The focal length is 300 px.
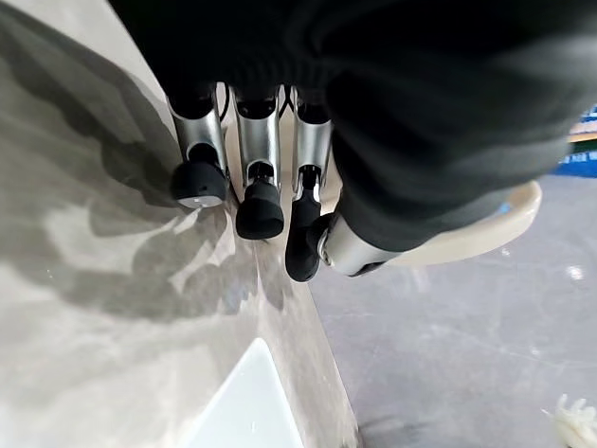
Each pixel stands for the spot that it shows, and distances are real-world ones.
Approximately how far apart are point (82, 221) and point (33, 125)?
0.077 ft

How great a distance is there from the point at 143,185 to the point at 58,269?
42 millimetres

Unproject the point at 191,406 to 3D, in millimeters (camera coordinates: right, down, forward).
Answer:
(-33, 56, 88)

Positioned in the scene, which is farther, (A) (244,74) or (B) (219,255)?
(B) (219,255)

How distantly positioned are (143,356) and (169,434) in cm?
2.2

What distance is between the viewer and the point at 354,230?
0.086 metres

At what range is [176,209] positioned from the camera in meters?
0.111

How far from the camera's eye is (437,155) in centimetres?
5.4

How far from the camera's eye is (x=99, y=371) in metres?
0.064

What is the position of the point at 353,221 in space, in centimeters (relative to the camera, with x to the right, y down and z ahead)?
(1.5, -0.1, 8.3)

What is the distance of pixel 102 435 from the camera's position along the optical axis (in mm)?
60

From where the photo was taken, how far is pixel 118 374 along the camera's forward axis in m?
0.068

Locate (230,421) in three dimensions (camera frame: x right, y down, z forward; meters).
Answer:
(-0.025, 0.071, 0.103)

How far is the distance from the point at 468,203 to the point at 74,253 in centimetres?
8.7

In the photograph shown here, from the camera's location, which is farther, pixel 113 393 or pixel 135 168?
pixel 135 168

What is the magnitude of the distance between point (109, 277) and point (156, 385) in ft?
0.103

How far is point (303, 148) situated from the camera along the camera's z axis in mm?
129

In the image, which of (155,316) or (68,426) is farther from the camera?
(155,316)

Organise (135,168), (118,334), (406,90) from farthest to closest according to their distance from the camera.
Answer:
(135,168) > (118,334) > (406,90)

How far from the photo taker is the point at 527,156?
52 millimetres

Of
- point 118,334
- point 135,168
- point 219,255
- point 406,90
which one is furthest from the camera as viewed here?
point 219,255

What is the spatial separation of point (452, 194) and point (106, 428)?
3.46 inches

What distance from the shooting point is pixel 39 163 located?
6.8cm
